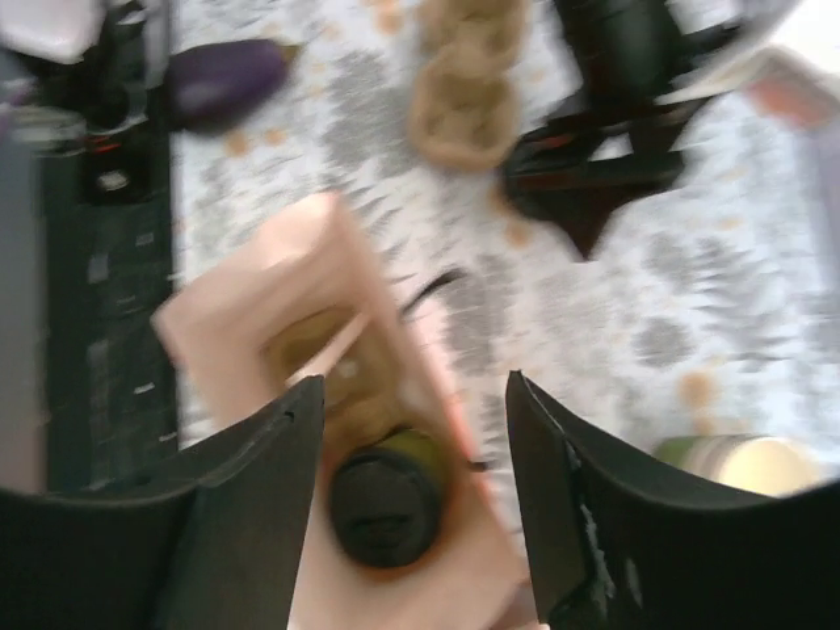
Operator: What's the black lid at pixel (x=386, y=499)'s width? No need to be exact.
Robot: Around 8 cm
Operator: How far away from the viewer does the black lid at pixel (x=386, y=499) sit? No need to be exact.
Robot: Around 37 cm
